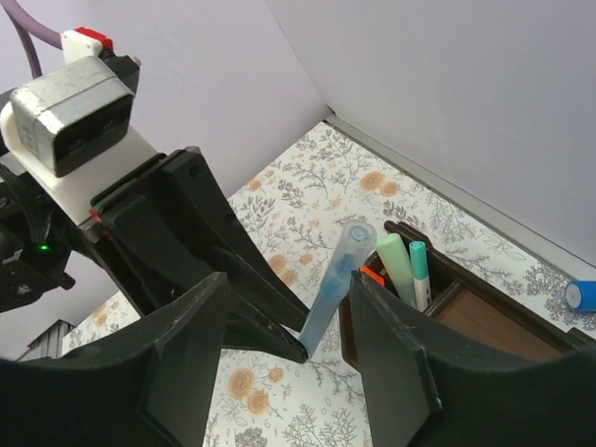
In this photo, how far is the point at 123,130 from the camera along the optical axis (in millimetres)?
194

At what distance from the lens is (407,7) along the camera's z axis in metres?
0.390

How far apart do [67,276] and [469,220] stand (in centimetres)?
43.8

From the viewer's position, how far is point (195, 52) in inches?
26.65

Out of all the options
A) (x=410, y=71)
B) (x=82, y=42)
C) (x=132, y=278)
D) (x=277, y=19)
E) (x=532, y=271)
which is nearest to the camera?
(x=82, y=42)

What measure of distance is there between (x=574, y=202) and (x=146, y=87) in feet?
2.123

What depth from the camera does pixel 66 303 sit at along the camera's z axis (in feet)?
2.676

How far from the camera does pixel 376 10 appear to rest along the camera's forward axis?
43.8 centimetres

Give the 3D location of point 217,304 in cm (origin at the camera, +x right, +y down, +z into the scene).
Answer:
(-2.6, 2.6, 12.4)

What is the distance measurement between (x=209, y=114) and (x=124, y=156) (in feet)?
1.863

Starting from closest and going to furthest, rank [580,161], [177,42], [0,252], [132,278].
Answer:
[132,278], [0,252], [580,161], [177,42]

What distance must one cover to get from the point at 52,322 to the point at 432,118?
2.810 feet

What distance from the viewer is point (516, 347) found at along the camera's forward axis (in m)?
0.256

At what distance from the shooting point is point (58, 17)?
57.5 cm

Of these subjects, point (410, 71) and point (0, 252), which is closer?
point (0, 252)

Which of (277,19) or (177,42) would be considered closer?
(177,42)

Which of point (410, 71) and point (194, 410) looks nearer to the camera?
point (194, 410)

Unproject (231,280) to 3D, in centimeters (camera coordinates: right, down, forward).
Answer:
(-3.8, 3.3, 22.1)

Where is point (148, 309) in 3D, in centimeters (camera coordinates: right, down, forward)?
(-8.7, 5.0, 22.2)

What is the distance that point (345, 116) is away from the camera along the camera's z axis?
76.2 cm

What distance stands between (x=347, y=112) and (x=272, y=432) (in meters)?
0.555

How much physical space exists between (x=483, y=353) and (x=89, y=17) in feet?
2.351

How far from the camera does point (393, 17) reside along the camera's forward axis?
421mm
